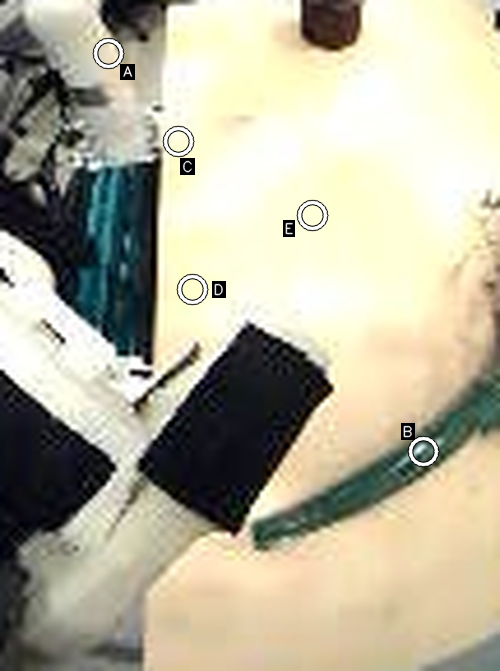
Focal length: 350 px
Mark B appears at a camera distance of 34 cm.
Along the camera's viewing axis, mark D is 42 cm out.
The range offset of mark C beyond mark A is 13 cm.
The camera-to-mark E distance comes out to 44 cm.
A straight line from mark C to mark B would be 50 cm long.
